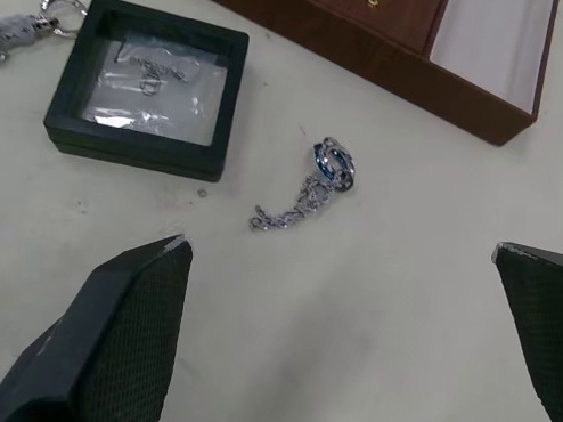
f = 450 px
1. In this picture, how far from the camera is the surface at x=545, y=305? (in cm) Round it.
Around 8cm.
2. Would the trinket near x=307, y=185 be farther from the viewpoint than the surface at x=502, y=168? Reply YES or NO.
NO
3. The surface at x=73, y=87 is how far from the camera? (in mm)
I'd say 179mm.
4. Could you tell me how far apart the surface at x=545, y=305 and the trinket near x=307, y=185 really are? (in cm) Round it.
It's about 13cm.
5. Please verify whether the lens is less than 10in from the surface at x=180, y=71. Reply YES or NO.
YES
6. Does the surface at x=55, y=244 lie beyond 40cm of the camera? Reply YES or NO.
NO
